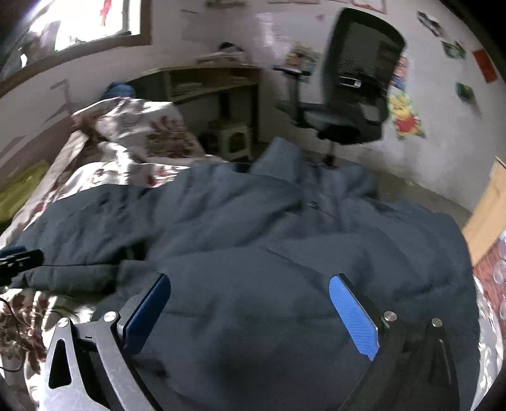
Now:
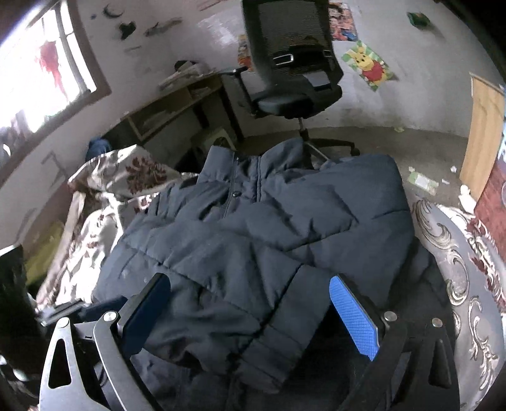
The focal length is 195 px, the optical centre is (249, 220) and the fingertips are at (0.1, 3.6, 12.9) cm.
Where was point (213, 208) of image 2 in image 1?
[289, 213]
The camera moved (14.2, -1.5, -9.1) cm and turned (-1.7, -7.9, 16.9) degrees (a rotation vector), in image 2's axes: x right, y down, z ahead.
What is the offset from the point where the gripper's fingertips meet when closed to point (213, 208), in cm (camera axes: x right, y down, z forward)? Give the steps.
In image 1: (289, 213)
Lens distortion: small
Corrected for the turn = (289, 213) rotated by (1.7, 7.9, -16.9) degrees = (313, 191)
Disparity in x = 313 - 213 = 100 px
Pixels from centre = 313 - 249 = 64 px
Depth = (focal length · move right - pixels from centre · move ahead) / disparity = (195 · 14.2 - 64 · (-9.1)) / 100 = (2769 - (-582.4)) / 100 = 3351.4 / 100 = 33.5 cm
Right of the camera = (x - centre x) · depth / focal length = (213 - 249) · 33.5 / 195 = -6.2 cm
Down from the camera = (y - centre y) · depth / focal length = (208 - 220) · 33.5 / 195 = -2.1 cm
Offset = (right, down, depth) - fingertips = (-6.2, -2.1, 33.5) - (0.1, 3.6, 12.9) = (-6.3, -5.7, 20.6) cm
Would the fingertips close on that exact spot? no
